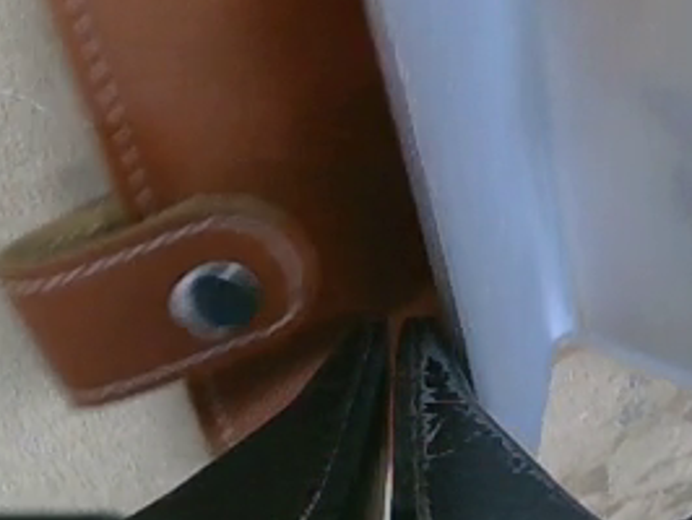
What's the depth to pixel <84, 133>?
0.142 meters
Give me the depth of pixel <230, 360>.
0.151 meters
In terms of depth, which comes first from the camera: pixel <604, 287> or pixel <253, 516>?
pixel <253, 516>
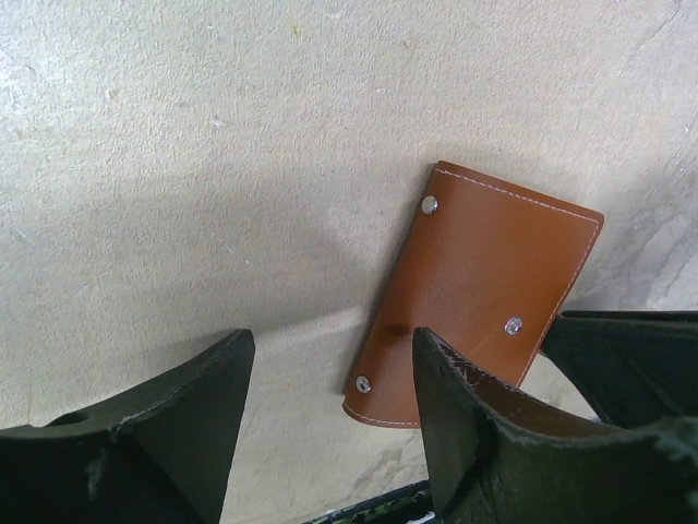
What's the depth to pixel <393, 147>?
0.145 meters
Give me the depth of pixel <503, 449>.
0.063 meters
In terms of depth, which comes first from the camera: pixel <563, 177> or pixel <469, 63>?
pixel <469, 63>
